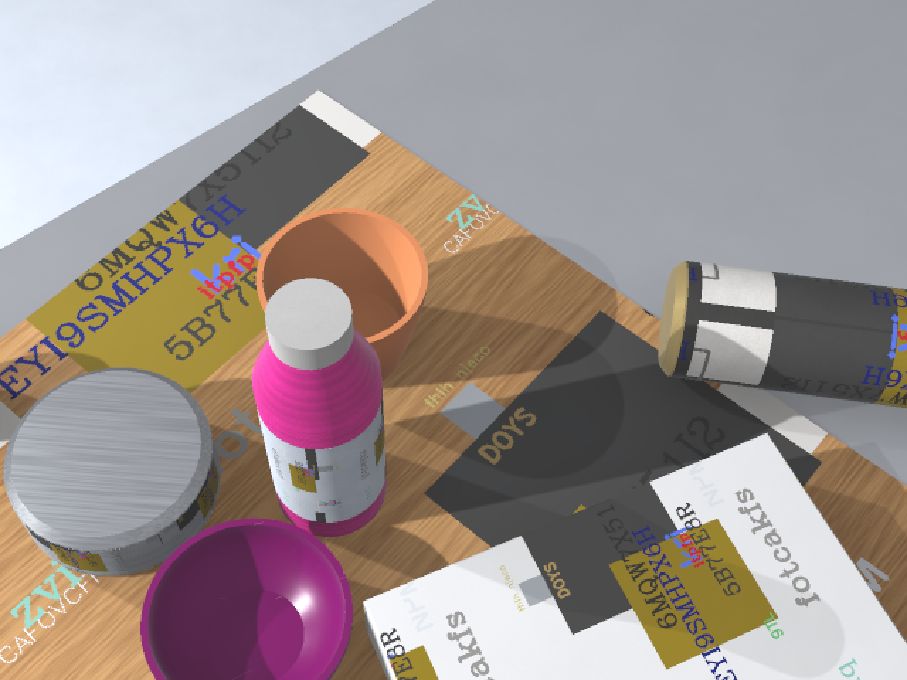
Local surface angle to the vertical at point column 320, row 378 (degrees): 22°
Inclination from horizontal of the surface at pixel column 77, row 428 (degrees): 0°
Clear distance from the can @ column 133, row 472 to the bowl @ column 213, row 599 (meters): 0.01 metres
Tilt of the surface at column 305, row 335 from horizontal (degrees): 0°
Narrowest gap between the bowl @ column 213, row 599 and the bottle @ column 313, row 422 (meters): 0.01 metres
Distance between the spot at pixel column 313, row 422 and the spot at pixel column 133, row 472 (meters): 0.10 metres
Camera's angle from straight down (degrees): 33°
